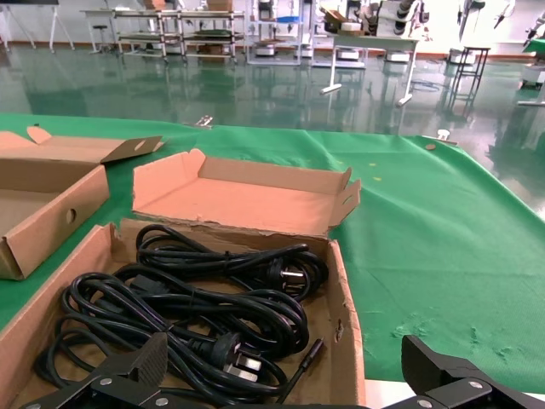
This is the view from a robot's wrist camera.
### At what distance from the camera does the surface at <478, 150> appear? (Unit: cm) Reply in plain English.
235 cm, roughly.

### What's the z-distance of the surface at <210, 77> from the camera? (Unit: cm) Reply in plain English.
Its depth is about 386 cm.

### Q: distance between the surface at <478, 150> and the surface at <330, 323>? (Unit: cm) Reply in plain English.
roughly 253 cm

### closer to camera: the surface at <381, 106> or the surface at <330, 323>? Reply in plain English.
The surface at <330, 323>, I think.

### The surface at <520, 25> and the surface at <387, 219>: which one is nearer to the camera? Reply in plain English.
Looks like the surface at <387, 219>.

### Are the camera and the surface at <14, 266> separated by more than 10 cm?
yes

### What is the Euclidean distance between the surface at <520, 25> and the surface at <210, 77>? (Unit: cm) Reply in plain English.
390 cm

